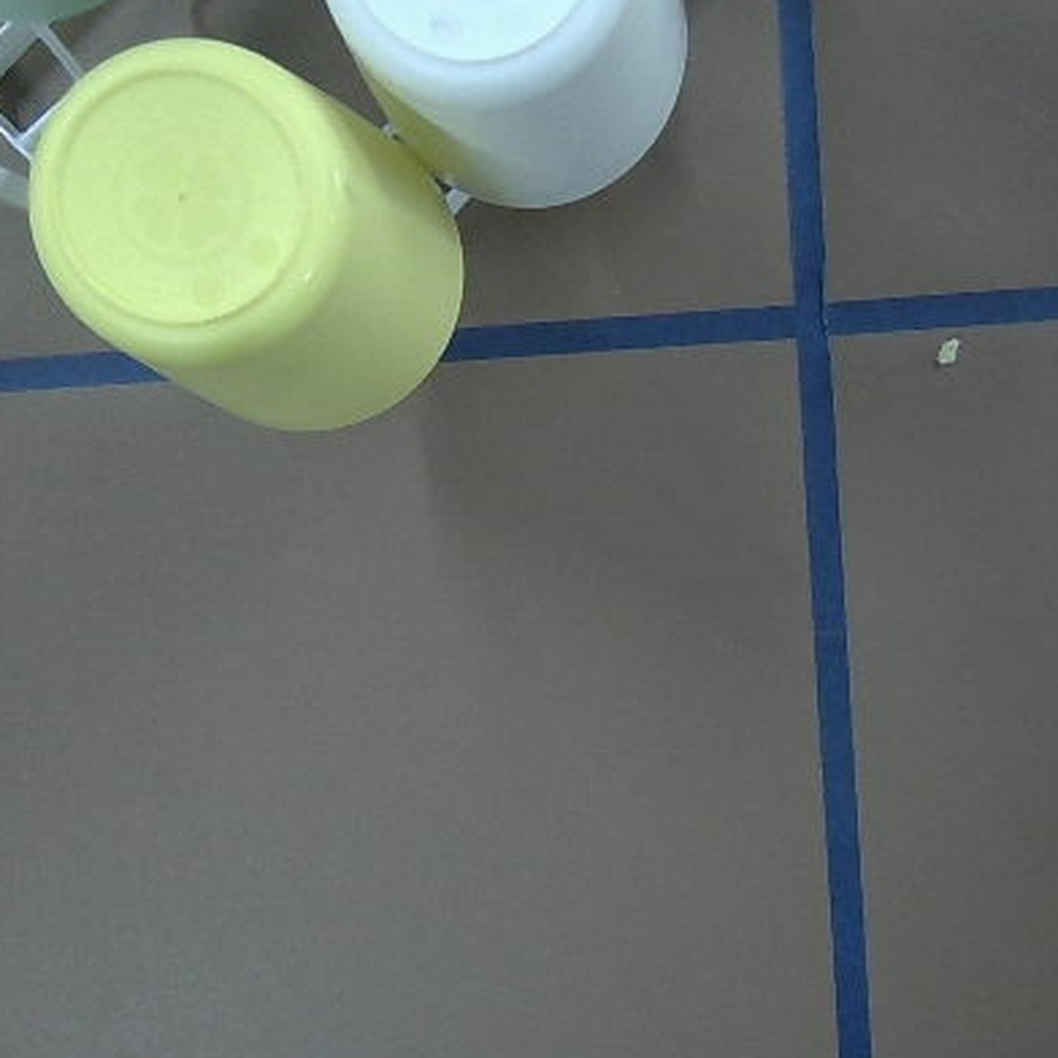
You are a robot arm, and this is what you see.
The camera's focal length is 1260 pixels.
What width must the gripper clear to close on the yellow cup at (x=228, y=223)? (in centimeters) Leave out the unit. 5.7
